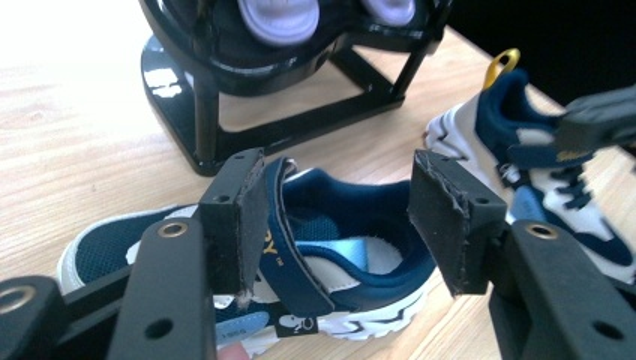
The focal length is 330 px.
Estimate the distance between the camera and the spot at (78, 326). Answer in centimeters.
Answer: 6.1
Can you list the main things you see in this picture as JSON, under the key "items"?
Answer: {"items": ["two blue and white shoes", "black gripper jaws", "black rack-like object with pale rounded parts", "light wood-grain surface"]}
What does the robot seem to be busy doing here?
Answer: Handling a shoe, perhaps its strap
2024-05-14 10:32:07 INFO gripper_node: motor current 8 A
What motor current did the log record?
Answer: The log recorded a motor current of 8 A.
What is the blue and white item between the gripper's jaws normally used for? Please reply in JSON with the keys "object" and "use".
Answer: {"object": "shoe", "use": "worn on the foot to protect it while walking"}
